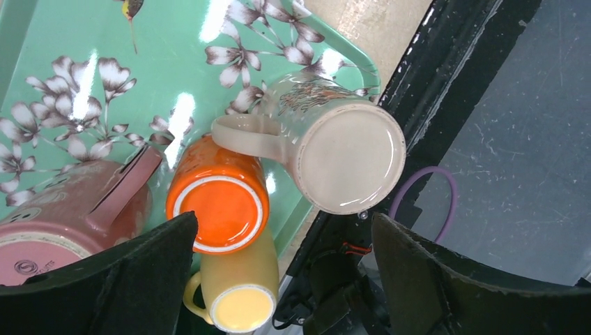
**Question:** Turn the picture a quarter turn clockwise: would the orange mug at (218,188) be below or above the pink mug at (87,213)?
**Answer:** Below

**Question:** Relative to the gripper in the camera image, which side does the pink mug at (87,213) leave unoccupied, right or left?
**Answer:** Right

